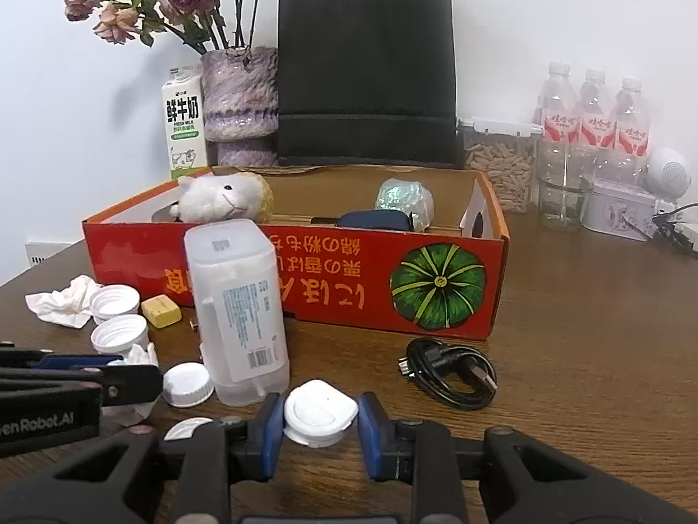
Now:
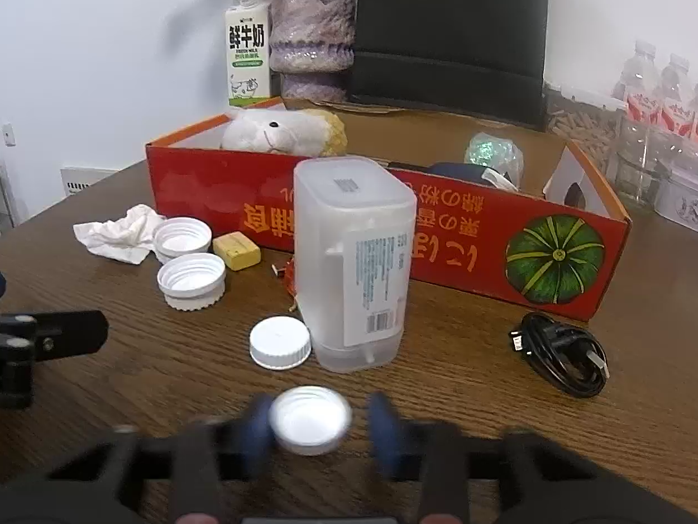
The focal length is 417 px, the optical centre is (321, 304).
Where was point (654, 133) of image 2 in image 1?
[576, 150]
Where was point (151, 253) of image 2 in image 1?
[91, 318]
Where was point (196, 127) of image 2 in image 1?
[125, 203]
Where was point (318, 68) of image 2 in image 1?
[246, 135]
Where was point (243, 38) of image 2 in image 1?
[179, 111]
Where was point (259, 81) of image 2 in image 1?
[197, 151]
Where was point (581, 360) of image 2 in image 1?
[470, 375]
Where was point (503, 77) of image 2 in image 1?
[418, 121]
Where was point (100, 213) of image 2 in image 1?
[51, 284]
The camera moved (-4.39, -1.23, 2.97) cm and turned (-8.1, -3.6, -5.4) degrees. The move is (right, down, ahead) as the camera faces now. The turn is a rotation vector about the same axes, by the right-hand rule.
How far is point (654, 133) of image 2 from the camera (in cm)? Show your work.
Match in image 1: (576, 150)
Lens distortion: too large to triangulate
Depth by eye ≈ 38.2 cm
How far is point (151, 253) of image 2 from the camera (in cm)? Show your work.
Match in image 1: (91, 318)
Lens distortion: too large to triangulate
Depth by eye ≈ 28.8 cm
